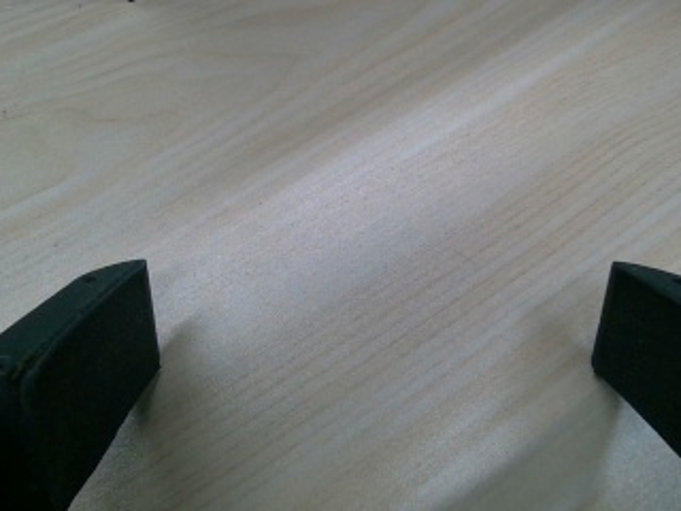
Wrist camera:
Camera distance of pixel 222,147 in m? roughly 0.127 m
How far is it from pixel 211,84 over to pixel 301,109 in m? roughly 0.029 m
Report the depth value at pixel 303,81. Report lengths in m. roughly 0.137 m
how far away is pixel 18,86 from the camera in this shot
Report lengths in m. roughly 0.135 m
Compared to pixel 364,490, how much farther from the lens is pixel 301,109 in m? roughly 0.040 m
